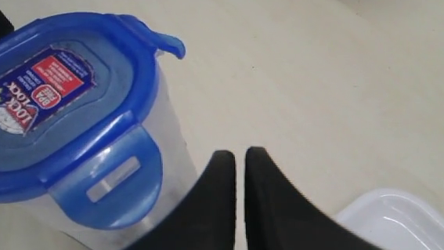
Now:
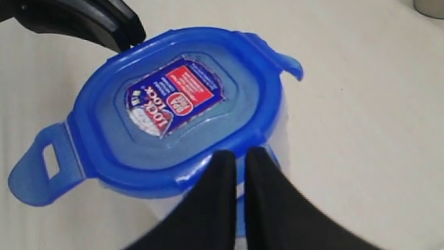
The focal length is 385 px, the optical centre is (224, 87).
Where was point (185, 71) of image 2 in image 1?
[53, 61]
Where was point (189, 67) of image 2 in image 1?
[58, 56]
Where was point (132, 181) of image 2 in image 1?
out of view
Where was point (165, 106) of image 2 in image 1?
[30, 101]
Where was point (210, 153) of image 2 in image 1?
[77, 144]
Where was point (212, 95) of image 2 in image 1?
[82, 82]
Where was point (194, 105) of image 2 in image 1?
[62, 95]
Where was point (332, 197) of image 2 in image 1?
hidden
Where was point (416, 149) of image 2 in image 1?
[325, 115]
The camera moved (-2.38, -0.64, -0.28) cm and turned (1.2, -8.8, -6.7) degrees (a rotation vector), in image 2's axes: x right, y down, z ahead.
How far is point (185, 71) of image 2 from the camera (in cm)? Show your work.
In image 1: (53, 61)
Lens distortion: small
With the camera's turn undone = (53, 61) rotated by (-1.2, 8.8, 6.7) degrees = (123, 55)
Disparity in x = 123 - 185 = -62 px
Pixels from centre = 123 - 224 = -101 px
Depth = (focal length * move right - pixels from centre * move ahead) / disparity = (385 * (-2.38) - (-101) * (-0.28)) / (-62) = (-916.3 - 28.28) / (-62) = -944.58 / (-62) = 15.2 cm
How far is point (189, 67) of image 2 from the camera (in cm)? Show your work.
In image 1: (58, 56)
Lens distortion: small
With the camera's turn undone = (58, 56) rotated by (-1.2, 8.8, 6.7) degrees = (128, 51)
Disparity in x = 128 - 189 = -61 px
Pixels from centre = 128 - 224 = -96 px
Depth = (focal length * move right - pixels from centre * move ahead) / disparity = (385 * (-2.38) - (-96) * (-0.28)) / (-61) = (-916.3 - 26.88) / (-61) = -943.18 / (-61) = 15.5 cm
